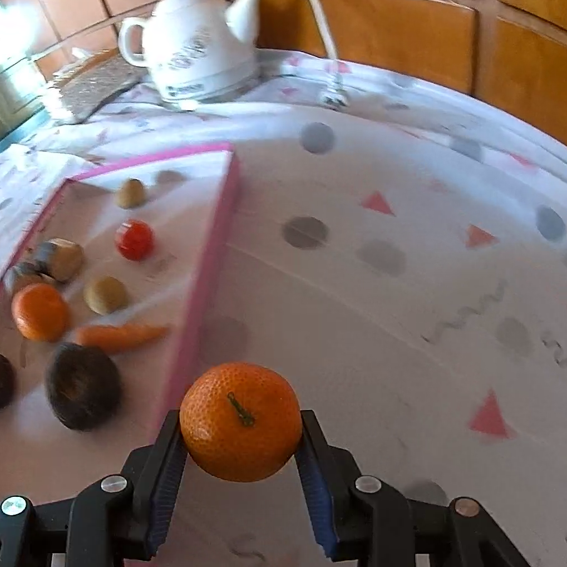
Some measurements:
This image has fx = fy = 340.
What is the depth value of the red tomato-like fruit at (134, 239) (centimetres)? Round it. Roughly 23 cm
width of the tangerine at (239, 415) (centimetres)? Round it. Roughly 4 cm
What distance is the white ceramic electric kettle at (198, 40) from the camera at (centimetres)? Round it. Roughly 31 cm
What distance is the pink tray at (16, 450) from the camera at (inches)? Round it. Roughly 7 in
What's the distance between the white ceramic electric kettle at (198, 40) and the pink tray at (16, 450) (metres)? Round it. Roughly 0.46 m
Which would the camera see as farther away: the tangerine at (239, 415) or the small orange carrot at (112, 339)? The small orange carrot
